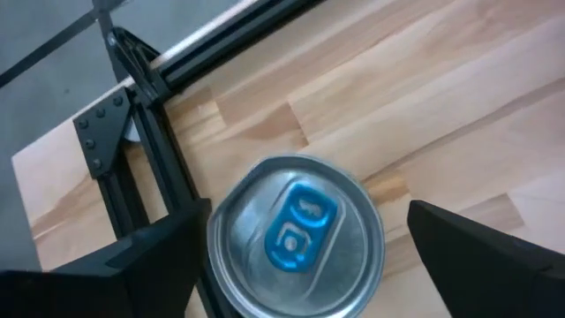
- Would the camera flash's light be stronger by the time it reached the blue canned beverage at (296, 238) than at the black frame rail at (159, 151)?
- yes
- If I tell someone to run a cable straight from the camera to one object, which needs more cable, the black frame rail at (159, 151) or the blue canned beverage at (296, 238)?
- the black frame rail
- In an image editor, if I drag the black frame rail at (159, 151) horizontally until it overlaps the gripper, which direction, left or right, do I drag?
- right
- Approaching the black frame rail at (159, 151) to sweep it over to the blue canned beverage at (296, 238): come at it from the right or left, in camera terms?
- left
